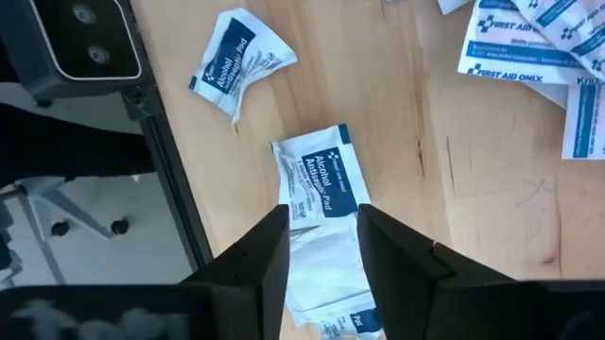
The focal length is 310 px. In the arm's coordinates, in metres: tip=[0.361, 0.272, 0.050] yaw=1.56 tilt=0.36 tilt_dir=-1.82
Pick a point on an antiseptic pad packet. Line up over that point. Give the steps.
Antiseptic pad packet: at (317, 179)
Spot straight below the gripper: (355, 182)
Offset right in the image ≈ -0.020 m
Offset up in the image ≈ 0.000 m
Image right, in the arm's axes = (cos(yaw), sin(yaw)) = (cos(1.56), sin(1.56)) = (0.011, 1.000)
Image up, in the arm's axes = (-sin(yaw), cos(yaw)) = (-1.000, 0.011)
Move = offset right * image right + offset up * image up = -0.020 * (0.011, 1.000) + 0.000 * (-1.000, 0.011) = (0.000, -0.020) m
Goal = tip + move = (0.361, 0.272) + (0.000, -0.020) = (0.361, 0.252) m
Length of the move = sqrt(0.000^2 + (-0.020)^2) = 0.02000 m
Lined up before the move (within 0.02 m)? 0.02000 >= 0.02, so no
